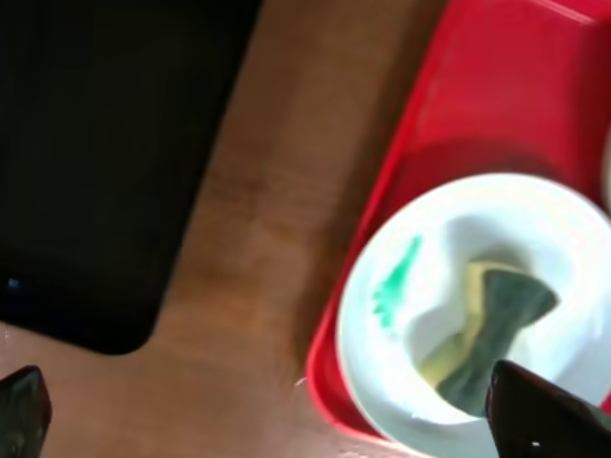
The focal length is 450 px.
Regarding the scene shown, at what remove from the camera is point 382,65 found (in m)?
0.27

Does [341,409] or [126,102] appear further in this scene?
[341,409]

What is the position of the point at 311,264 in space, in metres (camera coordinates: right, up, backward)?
(0.003, -0.022, -0.284)

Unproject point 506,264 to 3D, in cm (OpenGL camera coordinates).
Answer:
(12.8, -2.3, -29.6)

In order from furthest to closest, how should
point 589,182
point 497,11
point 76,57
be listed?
point 589,182
point 497,11
point 76,57

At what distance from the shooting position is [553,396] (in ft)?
0.26

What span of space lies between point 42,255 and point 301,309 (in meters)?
0.16

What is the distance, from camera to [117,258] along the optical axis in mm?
266

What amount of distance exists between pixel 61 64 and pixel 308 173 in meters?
0.16

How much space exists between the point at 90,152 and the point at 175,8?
0.10 metres

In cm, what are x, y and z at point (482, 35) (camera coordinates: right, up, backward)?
(10.4, 11.5, -27.4)

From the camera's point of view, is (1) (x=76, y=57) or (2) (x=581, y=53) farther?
(2) (x=581, y=53)

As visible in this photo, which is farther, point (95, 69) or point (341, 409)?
point (341, 409)

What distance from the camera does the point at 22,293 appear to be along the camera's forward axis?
0.26 meters

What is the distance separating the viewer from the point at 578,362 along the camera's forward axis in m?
0.31

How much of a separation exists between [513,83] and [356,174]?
10.9 centimetres

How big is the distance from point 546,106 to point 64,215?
0.30m

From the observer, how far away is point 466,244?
0.29 metres

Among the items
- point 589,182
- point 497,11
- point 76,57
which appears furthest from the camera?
point 589,182

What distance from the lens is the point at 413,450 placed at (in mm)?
284

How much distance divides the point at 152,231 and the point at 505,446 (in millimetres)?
224

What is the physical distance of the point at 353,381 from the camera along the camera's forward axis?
27.7cm

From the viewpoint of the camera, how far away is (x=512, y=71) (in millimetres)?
279
